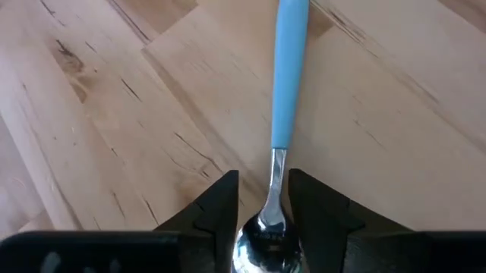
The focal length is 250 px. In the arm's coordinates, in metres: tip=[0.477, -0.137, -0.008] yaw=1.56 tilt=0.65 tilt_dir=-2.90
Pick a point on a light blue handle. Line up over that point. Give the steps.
Light blue handle: at (289, 68)
Going straight down, the gripper lands at: (267, 181)
Error right in the image ≈ 0.013 m
Error up in the image ≈ 0.044 m
Image right, in the arm's axes = (cos(yaw), sin(yaw)) = (cos(1.56), sin(1.56)) = (0.011, 1.000)
Image up, in the arm's axes = (-sin(yaw), cos(yaw)) = (-1.000, 0.011)
Move = error right × image right + error up × image up = 0.013 × (0.011, 1.000) + 0.044 × (-1.000, 0.011) = (-0.044, 0.013) m
New position = tip + move = (0.477, -0.137) + (-0.044, 0.013) = (0.433, -0.124) m
Length of the move = √((-0.044)² + 0.013²) = 0.046 m
Lined up before the move (within 0.02 m)? 0.046 ≥ 0.02, so no
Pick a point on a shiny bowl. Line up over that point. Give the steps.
Shiny bowl: at (265, 242)
Going straight down, the gripper lands at: (267, 181)
Error right in the image ≈ 0.000 m
Error up in the image ≈ -0.024 m
Image right, in the arm's axes = (cos(yaw), sin(yaw)) = (cos(1.56), sin(1.56)) = (0.011, 1.000)
Image up, in the arm's axes = (-sin(yaw), cos(yaw)) = (-1.000, 0.011)
Move = error right × image right + error up × image up = 0.000 × (0.011, 1.000) + (-0.024) × (-1.000, 0.011) = (0.024, 0.000) m
New position = tip + move = (0.477, -0.137) + (0.024, 0.000) = (0.501, -0.137) m
Length of the move = √(0.024² + 0.000²) = 0.024 m
Lined up before the move (within 0.02 m)? 0.024 ≥ 0.02, so no
